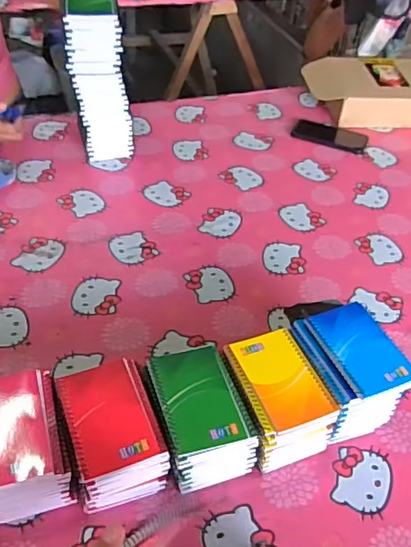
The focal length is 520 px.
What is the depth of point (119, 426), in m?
0.548
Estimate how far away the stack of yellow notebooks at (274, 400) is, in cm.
64.6
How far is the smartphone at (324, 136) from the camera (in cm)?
118.4
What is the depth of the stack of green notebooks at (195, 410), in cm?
62.1
